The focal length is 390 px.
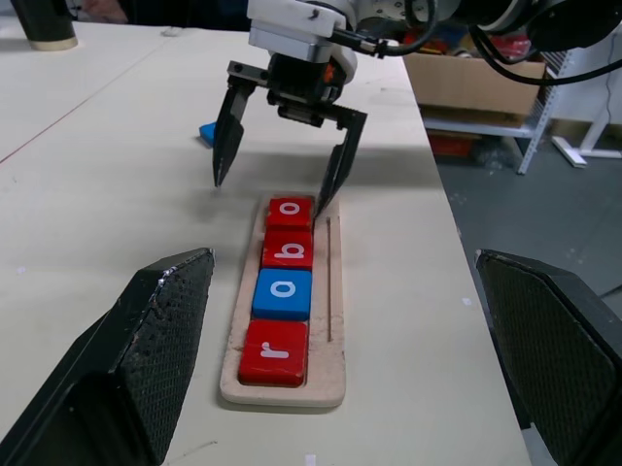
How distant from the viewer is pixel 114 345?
2.35 inches

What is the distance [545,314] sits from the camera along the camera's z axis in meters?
0.07

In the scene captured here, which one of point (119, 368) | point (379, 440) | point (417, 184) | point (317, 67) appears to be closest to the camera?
point (119, 368)

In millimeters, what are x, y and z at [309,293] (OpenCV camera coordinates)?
(-1, 35, 226)

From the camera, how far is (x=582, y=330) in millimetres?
64

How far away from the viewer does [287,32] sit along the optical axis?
0.21 m

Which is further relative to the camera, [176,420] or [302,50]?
[302,50]

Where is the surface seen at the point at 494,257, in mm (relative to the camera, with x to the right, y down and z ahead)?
(46, 6, 96)

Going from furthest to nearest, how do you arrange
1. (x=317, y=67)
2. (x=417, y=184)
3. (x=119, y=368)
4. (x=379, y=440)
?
(x=417, y=184), (x=317, y=67), (x=379, y=440), (x=119, y=368)

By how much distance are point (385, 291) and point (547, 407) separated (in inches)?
6.75

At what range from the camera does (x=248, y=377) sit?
18.7cm

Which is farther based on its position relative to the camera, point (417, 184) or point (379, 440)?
point (417, 184)

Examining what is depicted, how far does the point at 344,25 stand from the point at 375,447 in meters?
0.22

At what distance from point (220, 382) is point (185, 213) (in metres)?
0.15

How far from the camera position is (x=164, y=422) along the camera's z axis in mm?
70

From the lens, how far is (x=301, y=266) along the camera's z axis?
0.24 m

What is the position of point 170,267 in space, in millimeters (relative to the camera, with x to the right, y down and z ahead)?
(-29, 7, 77)

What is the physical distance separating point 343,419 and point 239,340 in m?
0.07

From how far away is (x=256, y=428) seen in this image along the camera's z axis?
17.8 centimetres

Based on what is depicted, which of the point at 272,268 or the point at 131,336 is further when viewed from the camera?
the point at 272,268

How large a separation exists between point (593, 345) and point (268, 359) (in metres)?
0.15

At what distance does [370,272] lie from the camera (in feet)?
0.84

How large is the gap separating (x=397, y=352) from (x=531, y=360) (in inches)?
5.48
